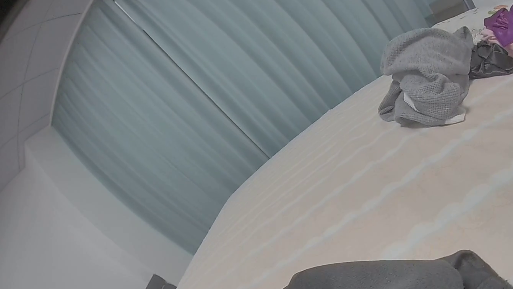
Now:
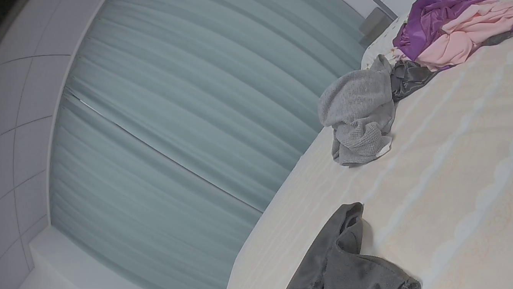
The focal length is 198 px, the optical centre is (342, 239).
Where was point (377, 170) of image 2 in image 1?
[446, 137]
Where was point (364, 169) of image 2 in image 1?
[424, 132]
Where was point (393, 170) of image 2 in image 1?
[470, 143]
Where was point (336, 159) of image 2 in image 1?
[386, 114]
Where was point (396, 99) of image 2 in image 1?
[472, 76]
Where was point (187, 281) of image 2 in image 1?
[174, 210]
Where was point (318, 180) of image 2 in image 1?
[352, 133]
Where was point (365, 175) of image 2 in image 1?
[427, 138]
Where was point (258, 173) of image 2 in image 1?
[278, 116]
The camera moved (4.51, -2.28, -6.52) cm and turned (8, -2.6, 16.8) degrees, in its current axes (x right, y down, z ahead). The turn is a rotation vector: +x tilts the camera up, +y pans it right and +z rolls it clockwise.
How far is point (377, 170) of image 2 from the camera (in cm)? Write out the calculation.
Match in image 1: (446, 137)
Lens distortion: too large to triangulate
Depth ≈ 28.3 cm
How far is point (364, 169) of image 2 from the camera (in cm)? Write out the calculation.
Match in image 1: (424, 132)
Lens distortion: too large to triangulate
Depth ≈ 32.1 cm
